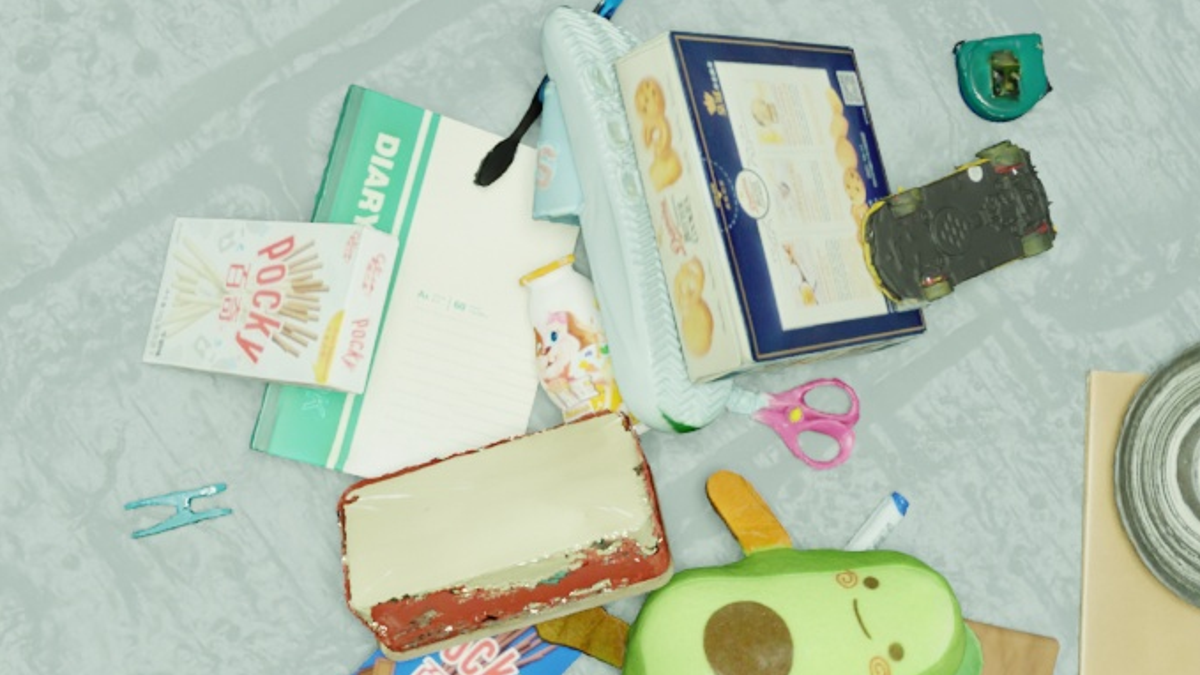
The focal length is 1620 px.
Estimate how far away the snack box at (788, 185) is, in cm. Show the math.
Opposite edges: (726, 36), (806, 358)
Actual span across the line of sight: about 18.6 cm
Apparent span = sqrt((806 - 726)^2 + (358 - 36)^2) = 332 px
Distance = focal length * actual span / apparent span = 1620 * 18.6 / 332 = 90.8 cm
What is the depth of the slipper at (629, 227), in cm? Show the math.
Opposite edges: (565, 7), (689, 429)
Actual span across the line of sight: about 24.3 cm
Apparent span = sqrt((689 - 565)^2 + (429 - 7)^2) = 440 px
Distance = focal length * actual span / apparent span = 1620 * 24.3 / 440 = 89.5 cm
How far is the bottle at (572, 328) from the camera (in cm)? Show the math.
Opposite edges: (547, 263), (588, 416)
Actual span across the line of sight: about 9.0 cm
Apparent span = sqrt((588 - 547)^2 + (416 - 263)^2) = 158 px
Distance = focal length * actual span / apparent span = 1620 * 9.0 / 158 = 92.3 cm
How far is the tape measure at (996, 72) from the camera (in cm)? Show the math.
Opposite edges: (956, 79), (1048, 79)
Actual span across the line of sight: about 5.7 cm
Apparent span = 1048 - 956 = 92 px
Distance = focal length * actual span / apparent span = 1620 * 5.7 / 92 = 100.4 cm
